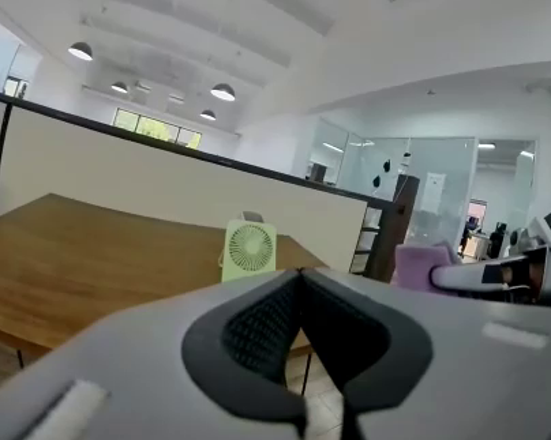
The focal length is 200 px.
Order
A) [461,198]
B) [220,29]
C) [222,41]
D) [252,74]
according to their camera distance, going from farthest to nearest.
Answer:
[252,74], [222,41], [220,29], [461,198]

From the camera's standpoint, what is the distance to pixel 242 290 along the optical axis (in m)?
0.090

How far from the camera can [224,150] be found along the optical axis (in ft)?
17.726

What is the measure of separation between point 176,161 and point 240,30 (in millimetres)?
4074

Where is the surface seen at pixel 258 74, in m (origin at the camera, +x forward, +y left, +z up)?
(4.389, 0.531, 3.665)

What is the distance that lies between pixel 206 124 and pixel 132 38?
2.890 meters

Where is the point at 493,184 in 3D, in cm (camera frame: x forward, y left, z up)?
(236.0, -365.9, 37.6)

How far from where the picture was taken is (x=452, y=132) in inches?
99.55

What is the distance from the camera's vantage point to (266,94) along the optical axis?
4792 millimetres

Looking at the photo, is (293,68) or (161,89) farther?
(161,89)

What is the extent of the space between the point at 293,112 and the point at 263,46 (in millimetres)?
1690

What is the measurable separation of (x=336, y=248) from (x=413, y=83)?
1817 millimetres

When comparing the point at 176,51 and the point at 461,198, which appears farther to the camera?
the point at 176,51

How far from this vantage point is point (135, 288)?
381 millimetres

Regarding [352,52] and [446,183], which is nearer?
[352,52]

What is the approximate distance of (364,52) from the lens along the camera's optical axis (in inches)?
77.47

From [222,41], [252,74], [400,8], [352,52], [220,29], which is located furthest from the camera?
[252,74]

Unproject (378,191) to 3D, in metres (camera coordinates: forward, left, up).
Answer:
(4.022, -2.187, 0.547)

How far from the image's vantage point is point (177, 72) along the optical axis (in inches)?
171.66

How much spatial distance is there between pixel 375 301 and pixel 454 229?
3.865 meters

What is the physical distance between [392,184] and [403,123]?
130.7 centimetres

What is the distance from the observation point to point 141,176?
678mm

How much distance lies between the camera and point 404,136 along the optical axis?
3362 mm
